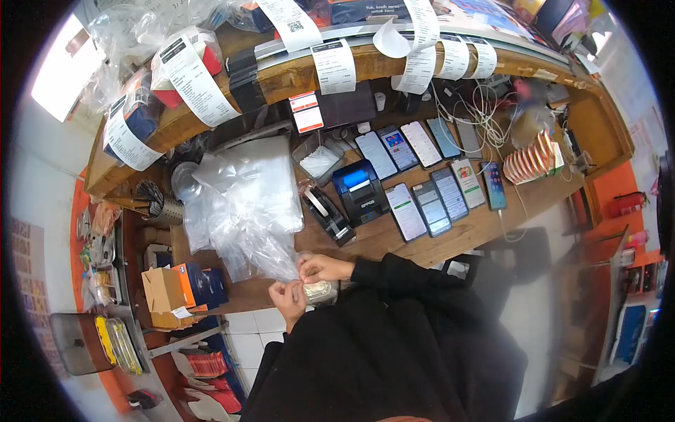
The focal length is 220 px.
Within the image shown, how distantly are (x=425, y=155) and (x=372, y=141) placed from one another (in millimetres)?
173

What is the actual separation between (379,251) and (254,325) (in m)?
1.259

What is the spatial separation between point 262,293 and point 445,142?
73.9 centimetres

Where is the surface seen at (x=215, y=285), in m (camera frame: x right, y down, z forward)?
(-0.370, 0.231, 0.521)

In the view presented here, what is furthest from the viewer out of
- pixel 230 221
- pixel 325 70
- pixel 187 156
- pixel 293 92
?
pixel 187 156

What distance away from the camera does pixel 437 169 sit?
0.626 metres

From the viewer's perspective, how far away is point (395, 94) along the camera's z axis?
0.669 metres

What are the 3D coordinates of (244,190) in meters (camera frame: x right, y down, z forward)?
(-0.291, -0.044, 0.593)

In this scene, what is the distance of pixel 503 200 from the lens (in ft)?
1.928

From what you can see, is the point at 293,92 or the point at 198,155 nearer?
the point at 293,92

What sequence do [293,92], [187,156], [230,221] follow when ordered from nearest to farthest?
[293,92] → [230,221] → [187,156]

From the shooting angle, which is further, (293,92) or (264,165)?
(264,165)

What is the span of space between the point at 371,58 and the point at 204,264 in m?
0.722

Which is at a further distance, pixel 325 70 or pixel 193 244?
pixel 193 244

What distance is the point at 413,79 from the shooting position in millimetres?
313

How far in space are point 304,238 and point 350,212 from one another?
0.153m

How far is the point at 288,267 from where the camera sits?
45.7 cm

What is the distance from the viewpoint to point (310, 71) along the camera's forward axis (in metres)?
0.276

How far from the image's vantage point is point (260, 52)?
24.9 cm

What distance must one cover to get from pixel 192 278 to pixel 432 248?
0.672 metres

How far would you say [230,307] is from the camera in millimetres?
551

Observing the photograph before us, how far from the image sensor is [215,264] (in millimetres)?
584

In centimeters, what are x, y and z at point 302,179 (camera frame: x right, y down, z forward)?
(-12.4, -7.9, 65.2)
